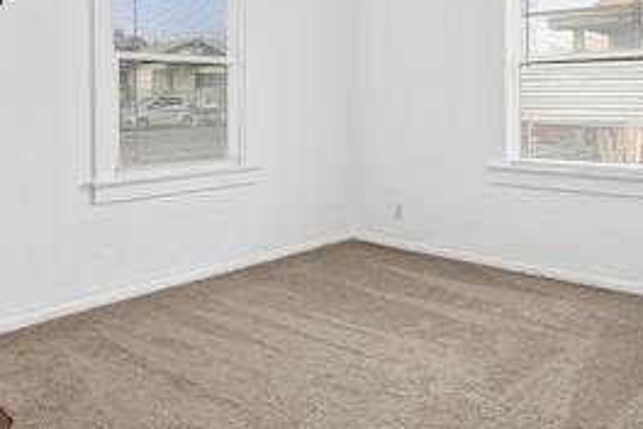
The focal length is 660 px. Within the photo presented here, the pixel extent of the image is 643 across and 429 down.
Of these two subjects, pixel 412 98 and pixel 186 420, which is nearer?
pixel 186 420

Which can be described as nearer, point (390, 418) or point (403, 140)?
point (390, 418)

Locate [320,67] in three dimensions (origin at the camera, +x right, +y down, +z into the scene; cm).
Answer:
(-1, -114, 492)

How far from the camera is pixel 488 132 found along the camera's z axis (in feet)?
14.7

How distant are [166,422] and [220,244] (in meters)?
2.00

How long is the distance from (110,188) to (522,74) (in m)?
2.72

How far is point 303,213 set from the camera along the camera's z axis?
4.98 m

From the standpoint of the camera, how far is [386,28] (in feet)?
16.2

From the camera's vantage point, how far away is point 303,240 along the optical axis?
502 centimetres

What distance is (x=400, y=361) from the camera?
3.07 m

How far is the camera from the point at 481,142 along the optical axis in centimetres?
455

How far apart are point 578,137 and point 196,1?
2599mm

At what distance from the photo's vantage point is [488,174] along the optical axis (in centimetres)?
455

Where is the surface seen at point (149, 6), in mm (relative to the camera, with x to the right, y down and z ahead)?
(-1055, -1281, 3866)

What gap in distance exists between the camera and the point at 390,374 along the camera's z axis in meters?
2.94

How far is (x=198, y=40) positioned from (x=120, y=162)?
957 millimetres

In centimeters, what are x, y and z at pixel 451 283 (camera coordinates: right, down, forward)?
(79, 39, 421)

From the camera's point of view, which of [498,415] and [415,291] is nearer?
[498,415]

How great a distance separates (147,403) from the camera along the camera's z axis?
105 inches

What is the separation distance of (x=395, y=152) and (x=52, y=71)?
8.57ft

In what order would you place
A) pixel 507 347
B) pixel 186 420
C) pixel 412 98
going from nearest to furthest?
pixel 186 420, pixel 507 347, pixel 412 98

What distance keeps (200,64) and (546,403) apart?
2.80m

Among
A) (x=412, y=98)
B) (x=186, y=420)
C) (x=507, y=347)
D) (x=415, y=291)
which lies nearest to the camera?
(x=186, y=420)
